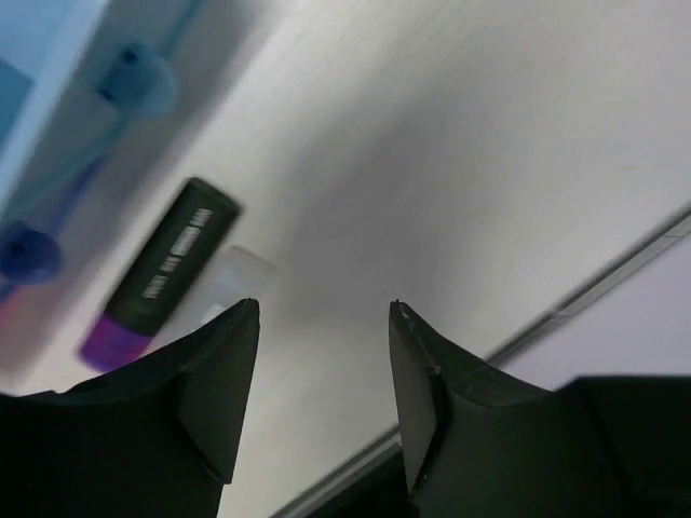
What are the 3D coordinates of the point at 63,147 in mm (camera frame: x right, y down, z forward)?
(-68, -29, 103)

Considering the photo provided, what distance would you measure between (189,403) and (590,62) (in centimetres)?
16.7

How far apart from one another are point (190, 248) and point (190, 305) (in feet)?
0.134

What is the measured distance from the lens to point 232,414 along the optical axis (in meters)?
0.116

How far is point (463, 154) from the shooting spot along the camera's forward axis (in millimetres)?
164

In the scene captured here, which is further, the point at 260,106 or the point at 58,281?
the point at 58,281

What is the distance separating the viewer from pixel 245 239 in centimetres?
18.0

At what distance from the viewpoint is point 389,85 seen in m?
0.150

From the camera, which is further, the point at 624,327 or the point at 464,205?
the point at 624,327

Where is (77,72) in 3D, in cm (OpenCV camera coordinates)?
(-5.1, -3.8, 8.3)

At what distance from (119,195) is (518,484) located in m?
0.168

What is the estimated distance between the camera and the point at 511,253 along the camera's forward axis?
0.188 metres

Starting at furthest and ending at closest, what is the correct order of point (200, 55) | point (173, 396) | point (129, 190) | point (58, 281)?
point (58, 281)
point (129, 190)
point (200, 55)
point (173, 396)

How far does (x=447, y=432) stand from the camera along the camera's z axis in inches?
2.75

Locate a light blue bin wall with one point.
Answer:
[32,76]

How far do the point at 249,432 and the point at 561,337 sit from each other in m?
0.179

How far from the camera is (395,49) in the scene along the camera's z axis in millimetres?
144

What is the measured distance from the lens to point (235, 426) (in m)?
0.121
